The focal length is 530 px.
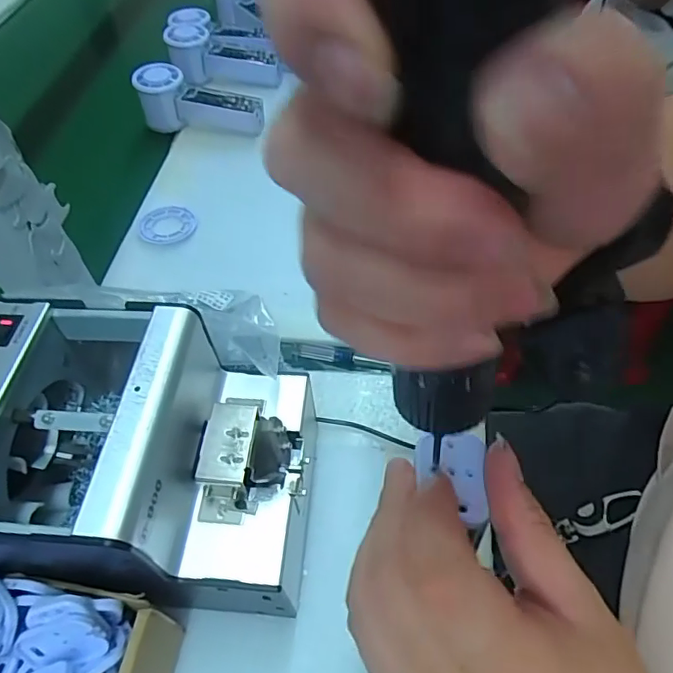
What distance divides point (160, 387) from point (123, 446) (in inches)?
1.29

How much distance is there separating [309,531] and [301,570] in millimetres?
24

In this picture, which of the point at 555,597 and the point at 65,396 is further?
the point at 65,396

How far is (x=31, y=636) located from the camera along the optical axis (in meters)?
0.256

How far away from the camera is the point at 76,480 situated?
33.9cm

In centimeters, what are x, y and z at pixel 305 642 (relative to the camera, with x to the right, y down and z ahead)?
(-1.8, 17.7, 31.6)

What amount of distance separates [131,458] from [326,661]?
173 millimetres

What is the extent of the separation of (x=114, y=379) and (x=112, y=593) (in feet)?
0.448

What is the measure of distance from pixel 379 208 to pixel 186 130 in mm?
605

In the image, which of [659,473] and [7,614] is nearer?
[7,614]

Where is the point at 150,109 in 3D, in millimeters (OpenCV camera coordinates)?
(-223, -272, 626)

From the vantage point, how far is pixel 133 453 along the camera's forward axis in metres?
0.241

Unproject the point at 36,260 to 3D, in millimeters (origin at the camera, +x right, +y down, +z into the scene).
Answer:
(-197, -50, 347)

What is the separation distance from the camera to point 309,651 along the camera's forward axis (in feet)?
1.030

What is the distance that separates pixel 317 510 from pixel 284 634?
0.241 feet

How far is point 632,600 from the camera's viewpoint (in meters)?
0.364

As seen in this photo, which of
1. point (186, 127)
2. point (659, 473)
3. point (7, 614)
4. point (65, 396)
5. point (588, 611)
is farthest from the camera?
point (186, 127)

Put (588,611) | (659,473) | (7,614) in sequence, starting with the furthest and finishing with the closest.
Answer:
(659,473) > (7,614) > (588,611)

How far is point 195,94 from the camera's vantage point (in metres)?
0.618

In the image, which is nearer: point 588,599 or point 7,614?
point 588,599

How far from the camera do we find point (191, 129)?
2.087ft

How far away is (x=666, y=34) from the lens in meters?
0.691

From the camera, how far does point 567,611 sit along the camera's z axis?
7.22 inches
